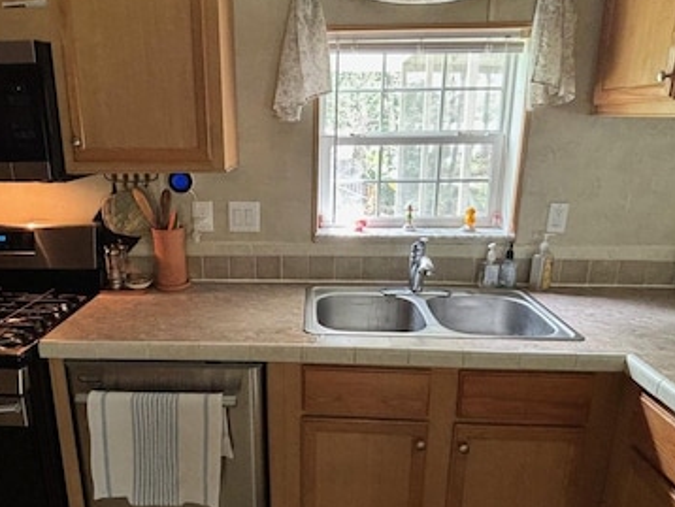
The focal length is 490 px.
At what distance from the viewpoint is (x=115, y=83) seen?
150 centimetres

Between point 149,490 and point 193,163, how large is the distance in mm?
1047

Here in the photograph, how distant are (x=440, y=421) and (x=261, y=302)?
2.34 ft

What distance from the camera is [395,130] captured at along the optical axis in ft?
6.65

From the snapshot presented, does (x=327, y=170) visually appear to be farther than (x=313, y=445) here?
Yes

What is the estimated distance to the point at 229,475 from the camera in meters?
1.50

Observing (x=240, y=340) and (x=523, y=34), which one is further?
(x=523, y=34)

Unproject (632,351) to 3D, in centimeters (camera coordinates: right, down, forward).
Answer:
(80, 27, 148)

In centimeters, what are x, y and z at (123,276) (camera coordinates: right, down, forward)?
(-85, 9, 183)

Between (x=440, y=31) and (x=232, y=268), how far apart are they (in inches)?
47.2

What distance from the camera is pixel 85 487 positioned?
4.99 ft

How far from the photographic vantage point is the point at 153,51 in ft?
4.87

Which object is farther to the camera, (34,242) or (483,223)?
(483,223)

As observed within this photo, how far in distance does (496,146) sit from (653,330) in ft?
2.80

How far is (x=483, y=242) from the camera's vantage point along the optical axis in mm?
2033

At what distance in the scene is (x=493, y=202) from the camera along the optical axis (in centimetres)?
211

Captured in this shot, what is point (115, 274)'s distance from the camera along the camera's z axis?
182 centimetres

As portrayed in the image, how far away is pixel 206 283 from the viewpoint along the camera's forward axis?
1952 millimetres

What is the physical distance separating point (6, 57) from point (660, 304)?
2.30 m

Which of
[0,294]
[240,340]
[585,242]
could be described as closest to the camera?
[240,340]

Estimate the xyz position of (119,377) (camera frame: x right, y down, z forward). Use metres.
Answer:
(-0.67, 0.38, 1.41)

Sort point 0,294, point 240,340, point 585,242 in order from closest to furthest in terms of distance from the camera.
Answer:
point 240,340
point 0,294
point 585,242

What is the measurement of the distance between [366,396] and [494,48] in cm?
138
